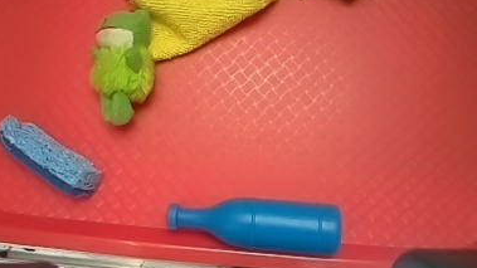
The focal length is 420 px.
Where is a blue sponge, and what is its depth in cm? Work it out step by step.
Pixel: (47, 155)
Edges: (36, 172), (57, 141)
Apparent span = sqrt((57 - 36)**2 + (172 - 141)**2) = 37 px
Physical span ~ 2.6 cm
Depth = focal length * physical span / apparent span = 420 * 2.6 / 37 = 29.5 cm
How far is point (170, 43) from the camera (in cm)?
29.3
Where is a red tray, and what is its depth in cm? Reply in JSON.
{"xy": [424, 135], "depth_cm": 29.2}
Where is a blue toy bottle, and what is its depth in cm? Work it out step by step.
Pixel: (261, 224)
Edges: (167, 217), (341, 232)
Apparent span = sqrt((341 - 167)**2 + (232 - 217)**2) = 175 px
Physical span ~ 11.3 cm
Depth = focal length * physical span / apparent span = 420 * 11.3 / 175 = 27.1 cm
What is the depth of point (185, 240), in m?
0.28
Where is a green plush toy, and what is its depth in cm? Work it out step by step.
Pixel: (122, 66)
Edges: (122, 11), (122, 125)
Apparent span = 125 - 11 = 114 px
Physical span ~ 7.7 cm
Depth = focal length * physical span / apparent span = 420 * 7.7 / 114 = 28.4 cm
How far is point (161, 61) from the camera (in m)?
0.30
